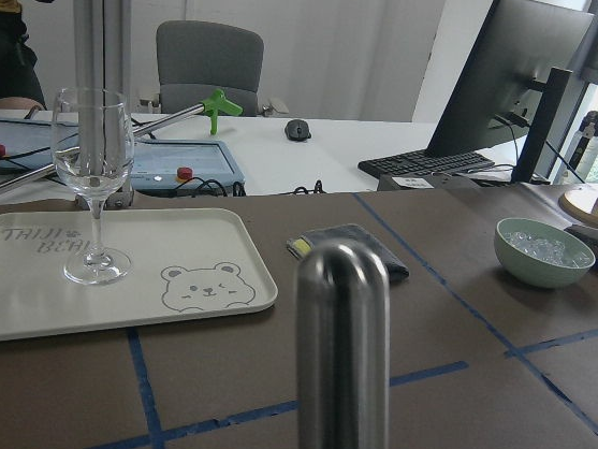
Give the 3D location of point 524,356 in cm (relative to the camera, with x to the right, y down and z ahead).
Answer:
(25.4, 14.8, 55.7)

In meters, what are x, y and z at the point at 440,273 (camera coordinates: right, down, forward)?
(0.195, 0.067, 0.684)

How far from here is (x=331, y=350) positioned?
0.351ft

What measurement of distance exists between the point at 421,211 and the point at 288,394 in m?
0.49

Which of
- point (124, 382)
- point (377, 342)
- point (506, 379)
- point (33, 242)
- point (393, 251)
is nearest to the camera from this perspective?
point (377, 342)

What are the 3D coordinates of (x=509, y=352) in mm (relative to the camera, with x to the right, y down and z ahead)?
(237, 145, 558)

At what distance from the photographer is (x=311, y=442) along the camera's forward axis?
0.362 feet

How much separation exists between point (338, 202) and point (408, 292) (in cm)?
24.6

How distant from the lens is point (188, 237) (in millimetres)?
654

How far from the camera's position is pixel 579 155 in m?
1.24

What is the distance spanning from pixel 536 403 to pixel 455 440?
0.378 feet

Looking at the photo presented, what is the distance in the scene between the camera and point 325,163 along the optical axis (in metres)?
1.27

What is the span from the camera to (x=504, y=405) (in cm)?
48.5

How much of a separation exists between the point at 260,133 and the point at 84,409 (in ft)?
3.49

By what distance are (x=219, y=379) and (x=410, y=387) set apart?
18.5 cm

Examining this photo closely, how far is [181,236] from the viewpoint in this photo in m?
0.65

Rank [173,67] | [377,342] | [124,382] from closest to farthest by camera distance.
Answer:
[377,342], [124,382], [173,67]

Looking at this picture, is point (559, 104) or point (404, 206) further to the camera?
point (559, 104)

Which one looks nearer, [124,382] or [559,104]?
[124,382]

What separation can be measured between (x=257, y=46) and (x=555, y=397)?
1998 mm

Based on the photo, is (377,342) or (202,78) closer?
(377,342)

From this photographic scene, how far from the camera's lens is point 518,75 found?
105.7 cm

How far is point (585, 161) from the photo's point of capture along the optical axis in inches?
49.22
